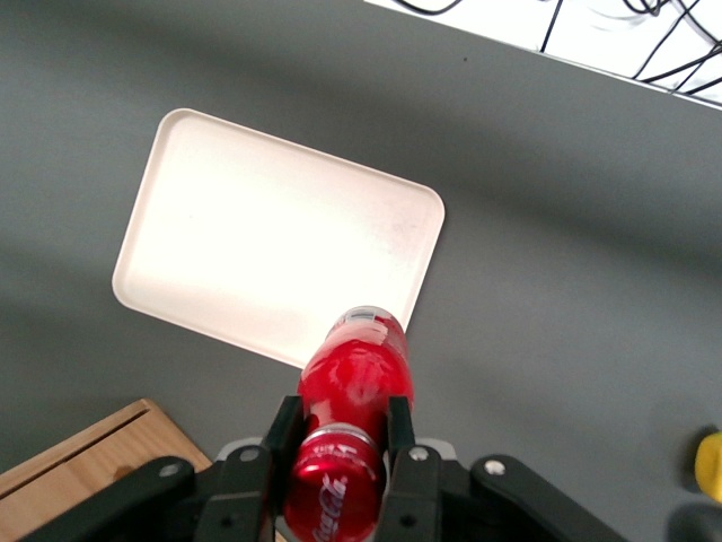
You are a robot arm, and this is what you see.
<question>Quick one: depth of the whole tray located at [272, 254]?</question>
<answer>55.6cm</answer>
<question>which is deeper the spot at pixel [254, 198] or the coke bottle located at [355, 378]</question>
<answer>the spot at pixel [254, 198]</answer>
<question>Distance, the whole tray located at [272, 254] to the coke bottle located at [355, 378]?</question>
<answer>41.7cm</answer>
<question>From the viewpoint of this shot, is the spot at pixel [639, 430] under 20cm away?</question>
<answer>nope</answer>
